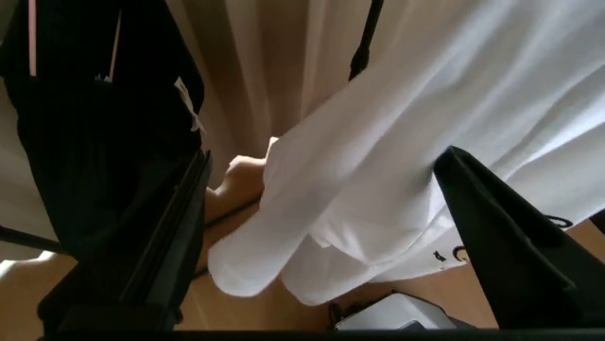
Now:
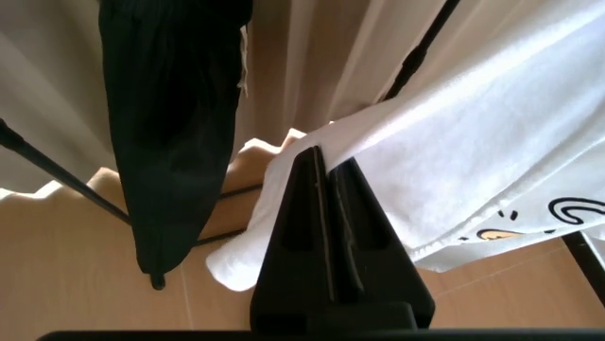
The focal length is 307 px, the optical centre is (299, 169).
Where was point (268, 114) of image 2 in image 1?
[244, 130]
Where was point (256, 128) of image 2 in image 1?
[235, 146]
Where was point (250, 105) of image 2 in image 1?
[224, 126]
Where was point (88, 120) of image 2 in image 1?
hidden
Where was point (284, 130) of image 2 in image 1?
[261, 141]
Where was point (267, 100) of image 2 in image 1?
[238, 119]
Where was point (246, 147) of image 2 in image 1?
[232, 166]
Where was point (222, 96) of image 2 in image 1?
[175, 145]
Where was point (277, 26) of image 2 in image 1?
[226, 52]
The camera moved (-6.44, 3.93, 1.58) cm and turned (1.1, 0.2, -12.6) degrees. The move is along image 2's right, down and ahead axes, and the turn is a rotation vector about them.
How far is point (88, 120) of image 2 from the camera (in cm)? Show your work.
Match in image 1: hidden, so can't triangulate
Depth by eye ≈ 90.1 cm
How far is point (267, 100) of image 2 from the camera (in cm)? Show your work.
Match in image 1: (238, 119)
Lens distortion: small
With the camera's turn undone = (238, 119) rotated by (-1.1, -0.2, 12.6) degrees = (249, 113)
Parallax in x = 249 - 267 = -18 px
Pixels from centre = 249 - 299 = -50 px
Depth = (focal length · move right - pixels from centre · move ahead) / parallax = (307 · (-6.44) - (-50) · 1.58) / (-18) = (-1977.08 - (-79)) / (-18) = -1898.08 / (-18) = 105.4 cm
